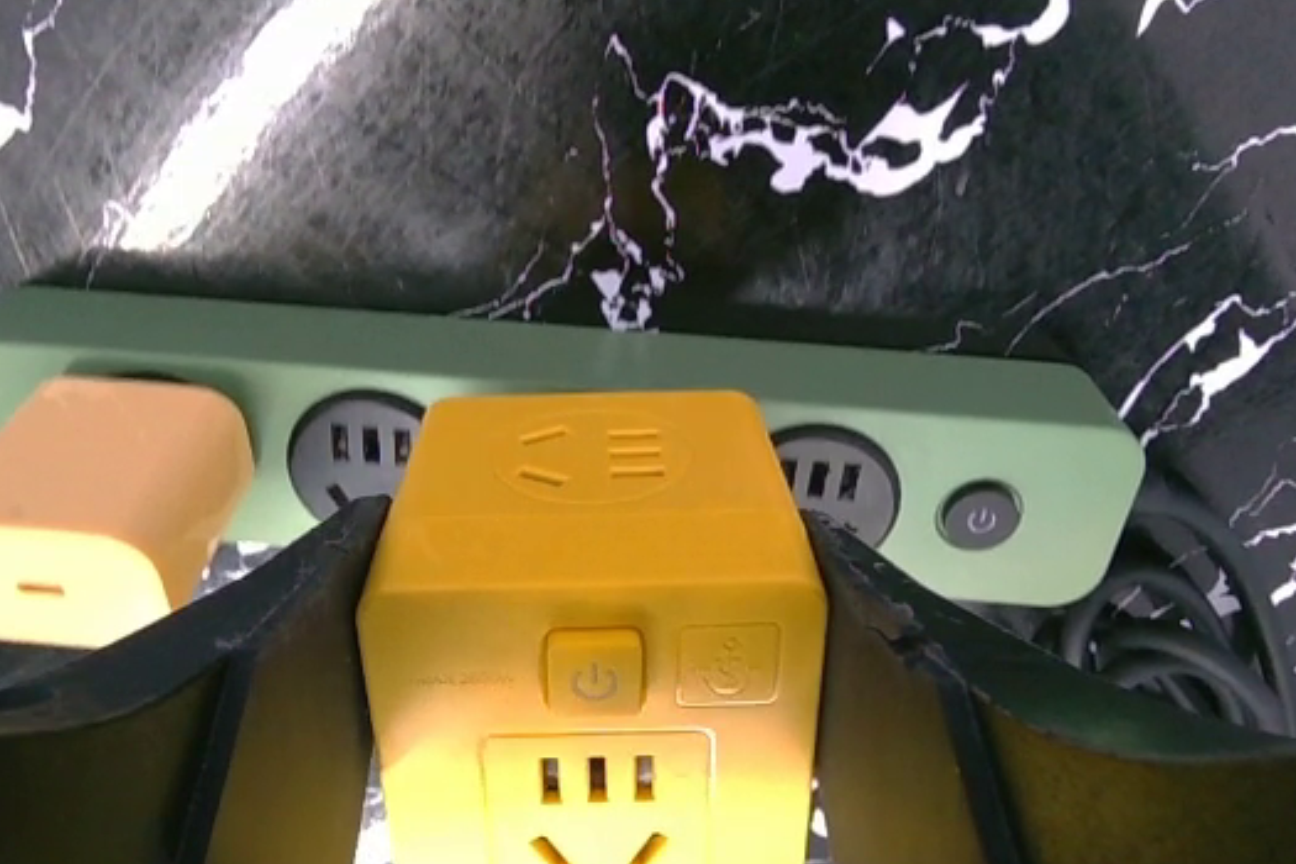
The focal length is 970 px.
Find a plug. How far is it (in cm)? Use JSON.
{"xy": [593, 613], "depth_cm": 11.7}
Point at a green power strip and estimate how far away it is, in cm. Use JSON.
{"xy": [1005, 465], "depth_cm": 19.2}
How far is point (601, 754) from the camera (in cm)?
12.3
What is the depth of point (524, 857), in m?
0.129
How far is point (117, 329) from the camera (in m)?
0.196
